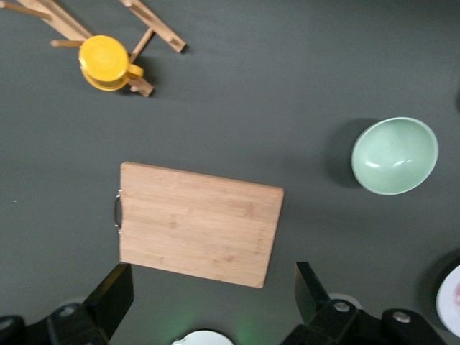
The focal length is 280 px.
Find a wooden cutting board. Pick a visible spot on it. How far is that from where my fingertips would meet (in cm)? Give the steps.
Where the fingertips would meet: at (214, 280), depth ≈ 16.4 cm
Wooden cutting board: at (198, 223), depth ≈ 58.8 cm
Ahead = object depth - fingertip depth = 58.8 - 16.4 = 42.4 cm
Right of the fingertips ≈ -6.2 cm
Down from the fingertips ≈ 4.0 cm
Distance = sqrt(ahead^2 + right^2 + down^2) = sqrt(42.4^2 + (-6.2)^2 + 4.0^2) = 43.0 cm
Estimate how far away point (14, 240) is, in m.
0.667
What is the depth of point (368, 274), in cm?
59.8
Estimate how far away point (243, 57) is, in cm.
49.2
